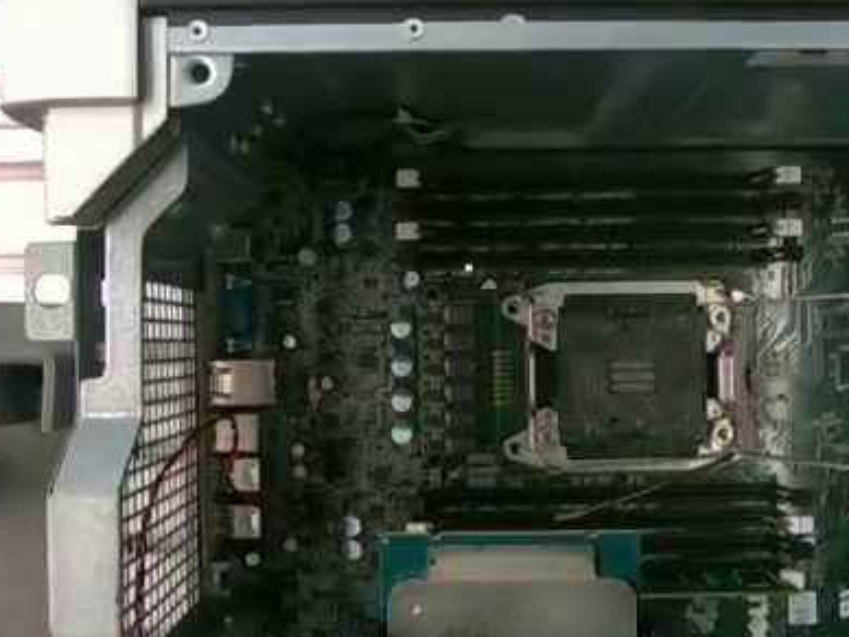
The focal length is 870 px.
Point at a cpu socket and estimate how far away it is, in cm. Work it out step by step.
Location: (633, 362)
Endpoints: (529, 378), (745, 374)
Size in the image = sqrt((745 - 529)^2 + (378 - 374)^2) = 216 px
True size ≈ 8.5 cm
Depth = focal length * true size / size in the image = 870 * 8.5 / 216 = 34.2 cm
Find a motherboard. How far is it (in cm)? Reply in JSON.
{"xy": [712, 362], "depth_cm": 34.7}
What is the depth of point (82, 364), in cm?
21.3
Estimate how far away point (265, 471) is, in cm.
34.3
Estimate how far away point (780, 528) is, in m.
0.342
